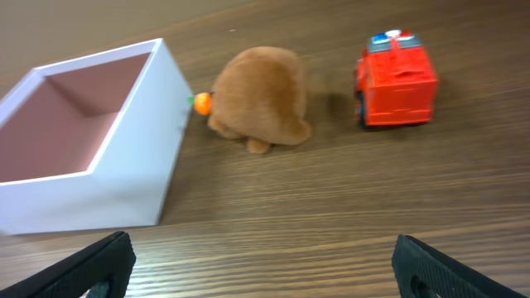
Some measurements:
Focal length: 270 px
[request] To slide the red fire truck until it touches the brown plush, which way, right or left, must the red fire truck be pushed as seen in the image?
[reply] left
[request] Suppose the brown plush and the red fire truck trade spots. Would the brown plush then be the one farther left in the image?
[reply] no
